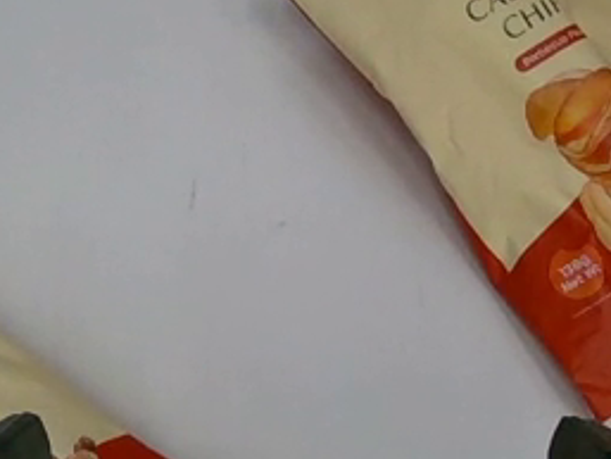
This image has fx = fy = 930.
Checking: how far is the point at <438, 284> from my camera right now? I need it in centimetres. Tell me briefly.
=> Somewhere near 46.4 centimeters.
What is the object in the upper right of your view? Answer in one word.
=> Bag
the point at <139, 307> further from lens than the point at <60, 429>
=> yes
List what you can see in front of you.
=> Two snack bags, a pale surface, dark gripper tips
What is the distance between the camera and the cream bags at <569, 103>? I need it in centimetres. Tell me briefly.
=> 46.9 centimeters from the camera.
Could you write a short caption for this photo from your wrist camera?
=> Two cream and red snack bags lie at opposite corners of a pale surface.
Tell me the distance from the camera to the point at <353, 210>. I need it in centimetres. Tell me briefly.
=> The depth is 47.9 centimeters.
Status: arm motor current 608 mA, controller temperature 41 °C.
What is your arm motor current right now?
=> 608 mA
